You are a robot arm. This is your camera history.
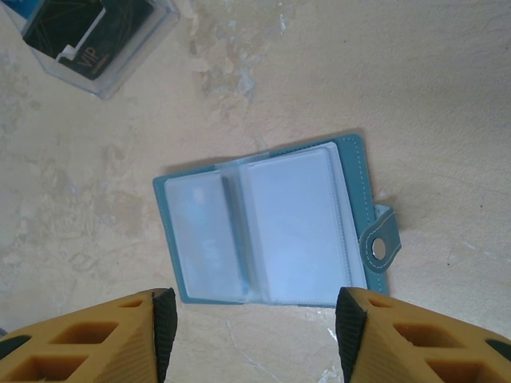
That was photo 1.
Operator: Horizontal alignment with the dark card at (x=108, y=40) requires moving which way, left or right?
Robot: left
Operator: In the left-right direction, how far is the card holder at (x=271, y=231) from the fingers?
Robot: right by 10 millimeters
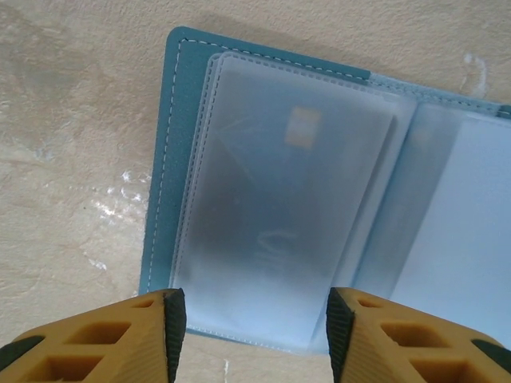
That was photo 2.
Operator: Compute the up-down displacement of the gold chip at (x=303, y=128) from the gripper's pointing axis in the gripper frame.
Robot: up by 46 millimeters
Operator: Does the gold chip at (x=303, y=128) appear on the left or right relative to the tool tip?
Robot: right
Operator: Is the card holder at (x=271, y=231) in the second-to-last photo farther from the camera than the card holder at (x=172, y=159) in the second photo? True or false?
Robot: true
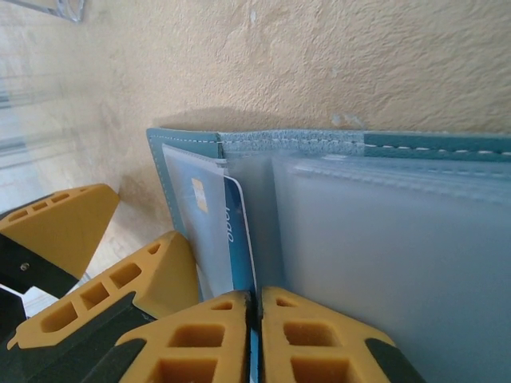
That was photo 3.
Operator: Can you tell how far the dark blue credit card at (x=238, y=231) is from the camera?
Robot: about 90 millimeters
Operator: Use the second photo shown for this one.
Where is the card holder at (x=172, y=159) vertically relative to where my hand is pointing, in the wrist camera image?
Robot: up by 36 millimeters
